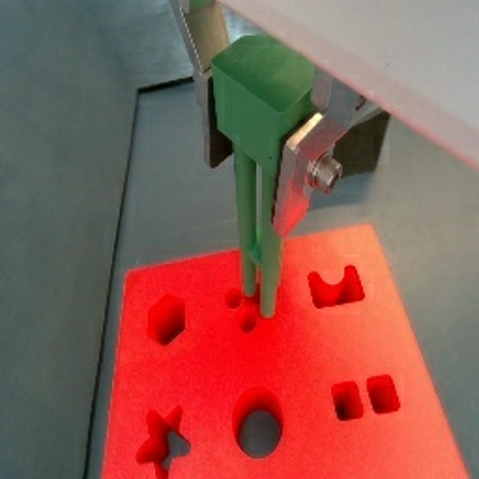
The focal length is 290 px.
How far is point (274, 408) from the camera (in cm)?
22.9
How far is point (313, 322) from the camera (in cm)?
23.0
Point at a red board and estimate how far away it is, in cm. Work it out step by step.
Location: (345, 377)
Edges: (119, 355), (418, 351)
Span in the image = √((418 - 119)² + (355 - 351)²) = 299 px
Real span ≈ 22.8 cm
Depth = focal length · real span / span in the image = 290 · 22.8 / 299 = 22.1 cm
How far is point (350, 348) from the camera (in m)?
0.22
